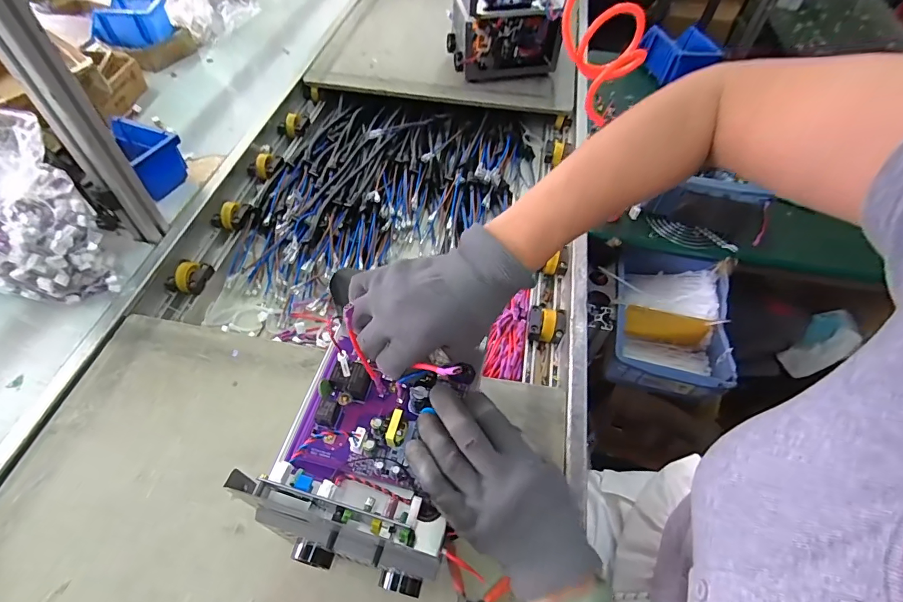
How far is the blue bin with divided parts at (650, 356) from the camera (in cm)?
66.0
